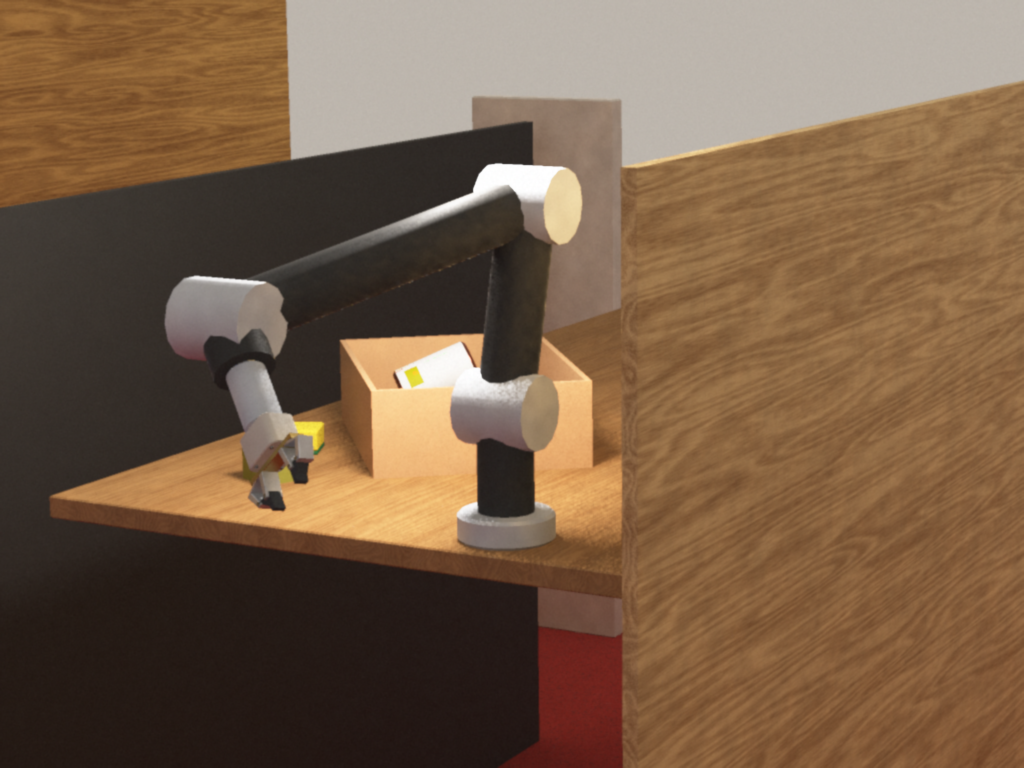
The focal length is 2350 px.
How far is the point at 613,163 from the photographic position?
209.40 inches

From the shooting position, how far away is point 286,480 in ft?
10.299

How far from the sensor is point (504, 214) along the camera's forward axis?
275.0 centimetres

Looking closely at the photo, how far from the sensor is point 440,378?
10.663 ft

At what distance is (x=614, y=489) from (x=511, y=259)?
435 millimetres

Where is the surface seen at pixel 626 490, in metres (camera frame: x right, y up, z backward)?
(0.129, -0.120, -2.648)

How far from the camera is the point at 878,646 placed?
3.388m

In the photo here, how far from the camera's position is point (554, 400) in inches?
110.67

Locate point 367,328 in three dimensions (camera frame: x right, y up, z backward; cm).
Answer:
(-25.4, 9.8, -414.1)

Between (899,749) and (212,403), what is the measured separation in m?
1.200

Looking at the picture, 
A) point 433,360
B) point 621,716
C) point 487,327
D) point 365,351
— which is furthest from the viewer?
point 621,716

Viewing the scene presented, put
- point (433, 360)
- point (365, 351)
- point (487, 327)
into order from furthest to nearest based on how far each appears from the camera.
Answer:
point (365, 351) > point (433, 360) > point (487, 327)

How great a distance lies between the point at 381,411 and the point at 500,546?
1.380ft

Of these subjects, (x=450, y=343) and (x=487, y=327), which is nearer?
(x=487, y=327)

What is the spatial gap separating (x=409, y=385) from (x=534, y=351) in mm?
490

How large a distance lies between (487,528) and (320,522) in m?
0.257

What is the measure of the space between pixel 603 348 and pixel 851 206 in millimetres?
1002

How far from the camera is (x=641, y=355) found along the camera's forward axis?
2620mm

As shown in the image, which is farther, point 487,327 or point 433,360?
point 433,360

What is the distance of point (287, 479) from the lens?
3.140 metres

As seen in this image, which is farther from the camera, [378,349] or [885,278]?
[378,349]

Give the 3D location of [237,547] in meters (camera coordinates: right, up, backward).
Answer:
(-0.449, -0.268, -3.851)

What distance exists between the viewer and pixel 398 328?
13.884ft
